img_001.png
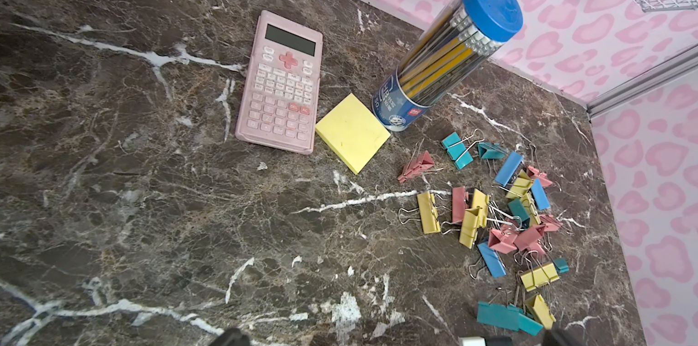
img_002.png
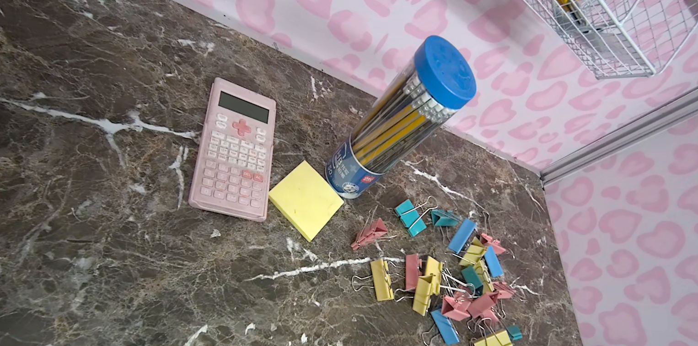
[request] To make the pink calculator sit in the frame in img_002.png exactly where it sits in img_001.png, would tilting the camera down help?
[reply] yes
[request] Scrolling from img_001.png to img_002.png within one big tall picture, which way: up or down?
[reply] up
